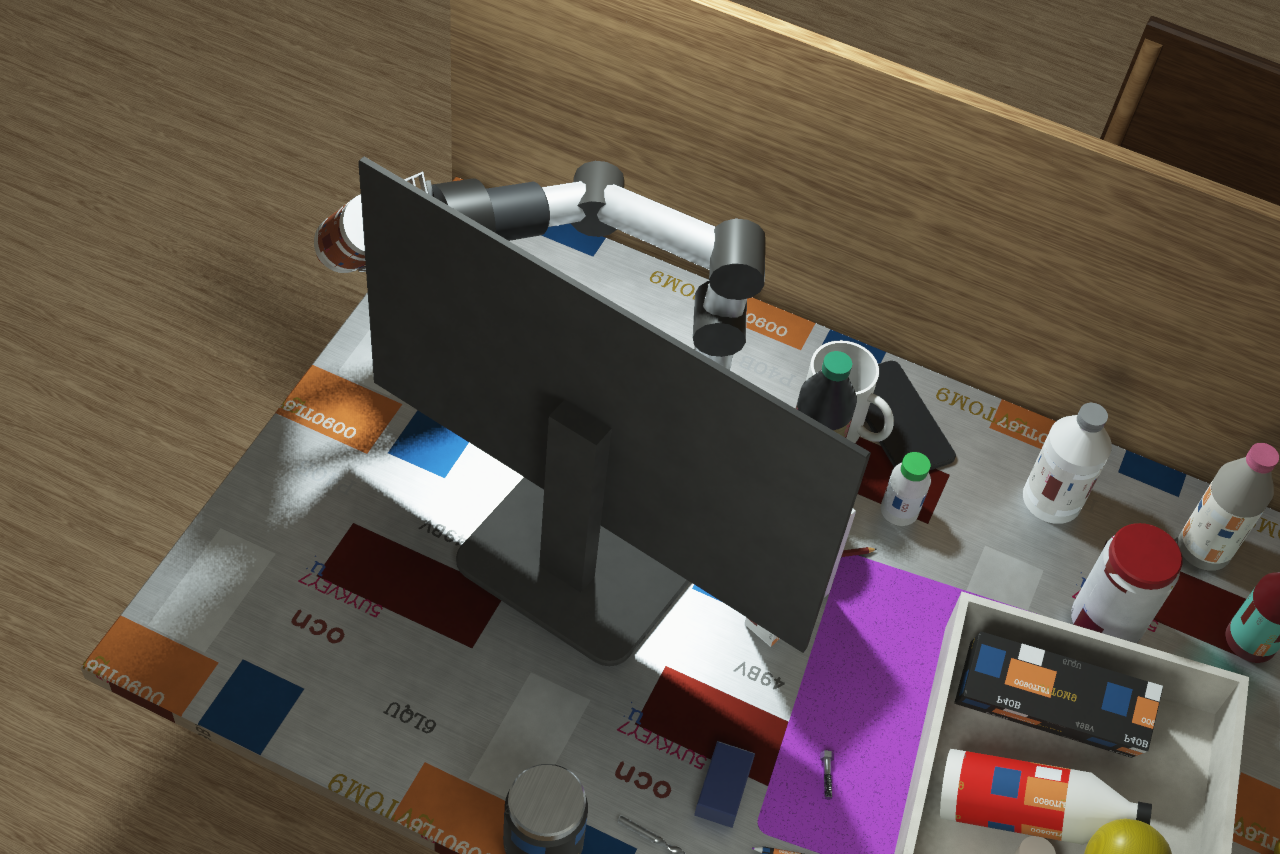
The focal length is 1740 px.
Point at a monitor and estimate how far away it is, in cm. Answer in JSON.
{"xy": [599, 438], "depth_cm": 163.0}
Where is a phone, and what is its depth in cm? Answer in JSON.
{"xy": [907, 420], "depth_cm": 201.4}
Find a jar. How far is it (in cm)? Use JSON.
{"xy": [545, 812], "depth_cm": 159.8}
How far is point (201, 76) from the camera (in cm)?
356.5
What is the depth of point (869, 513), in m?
1.944
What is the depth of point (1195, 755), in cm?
179.4
